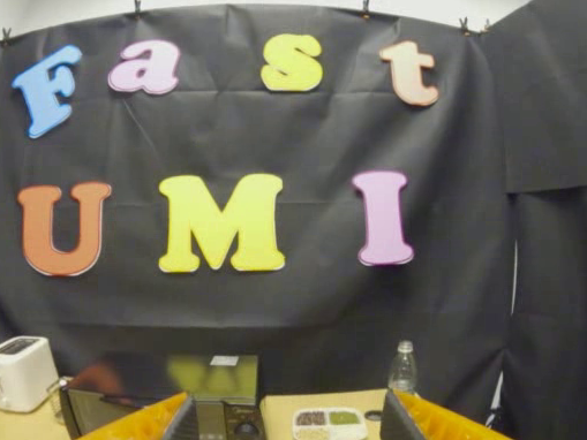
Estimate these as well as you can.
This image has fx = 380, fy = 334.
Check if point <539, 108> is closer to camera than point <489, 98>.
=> yes
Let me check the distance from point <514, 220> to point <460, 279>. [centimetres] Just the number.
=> 29.9
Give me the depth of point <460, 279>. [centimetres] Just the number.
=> 103.1
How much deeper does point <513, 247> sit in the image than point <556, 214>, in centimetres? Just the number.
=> 16.7
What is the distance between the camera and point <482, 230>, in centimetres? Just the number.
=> 105.4
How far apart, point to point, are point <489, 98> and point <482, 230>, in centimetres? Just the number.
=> 55.3
